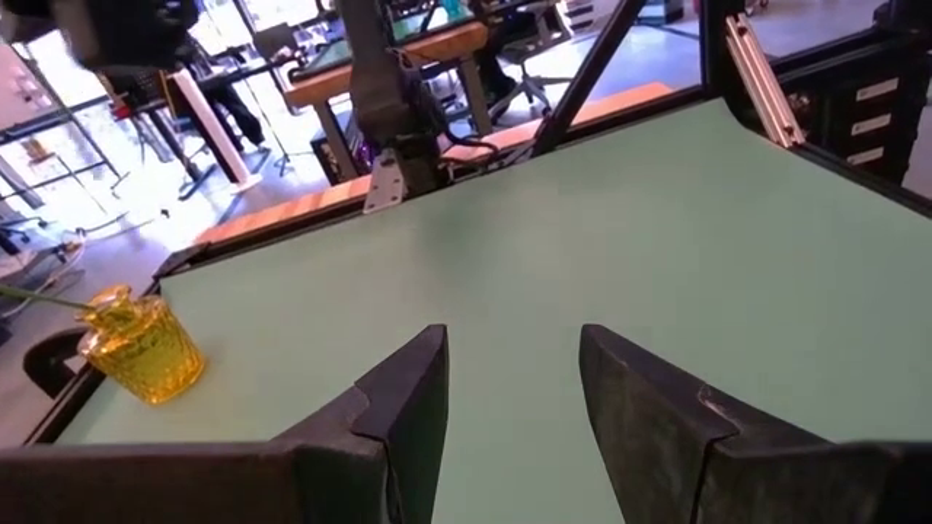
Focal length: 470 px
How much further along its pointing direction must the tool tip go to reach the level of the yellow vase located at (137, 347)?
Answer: 245 millimetres
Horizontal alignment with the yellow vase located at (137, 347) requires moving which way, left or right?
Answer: left
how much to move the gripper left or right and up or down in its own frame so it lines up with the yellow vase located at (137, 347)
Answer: left by 288 millimetres, then down by 140 millimetres
